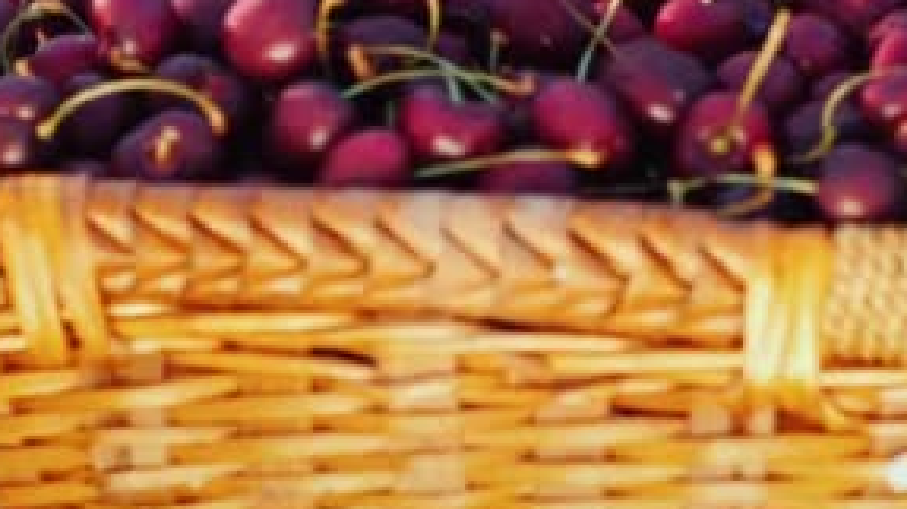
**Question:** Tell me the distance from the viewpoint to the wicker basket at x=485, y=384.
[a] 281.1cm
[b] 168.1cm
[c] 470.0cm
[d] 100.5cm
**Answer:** d

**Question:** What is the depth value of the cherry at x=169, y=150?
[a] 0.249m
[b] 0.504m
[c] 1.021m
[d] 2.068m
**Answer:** c

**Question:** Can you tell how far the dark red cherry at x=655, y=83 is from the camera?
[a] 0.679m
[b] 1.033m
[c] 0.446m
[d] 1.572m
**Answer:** b

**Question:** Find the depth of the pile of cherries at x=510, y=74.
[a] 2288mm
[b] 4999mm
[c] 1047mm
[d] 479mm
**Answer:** c

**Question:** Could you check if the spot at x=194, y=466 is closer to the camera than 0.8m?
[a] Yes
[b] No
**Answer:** b

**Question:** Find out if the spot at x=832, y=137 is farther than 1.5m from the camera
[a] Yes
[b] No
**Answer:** b

